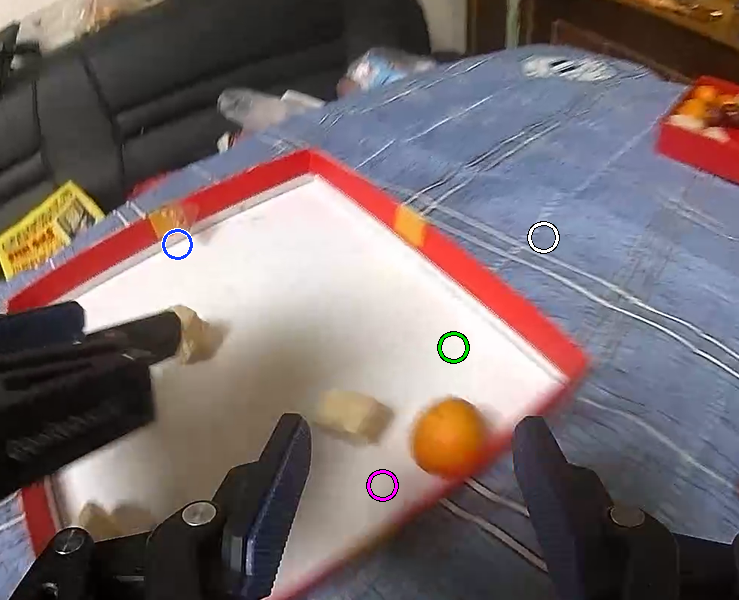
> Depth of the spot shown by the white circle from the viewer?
roughly 29.1 cm
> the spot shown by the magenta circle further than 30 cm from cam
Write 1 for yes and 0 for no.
0
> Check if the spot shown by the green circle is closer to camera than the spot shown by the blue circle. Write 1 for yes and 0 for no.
1
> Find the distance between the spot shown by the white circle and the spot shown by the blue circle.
roughly 25.8 cm
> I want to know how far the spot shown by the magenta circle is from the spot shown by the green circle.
roughly 8.2 cm
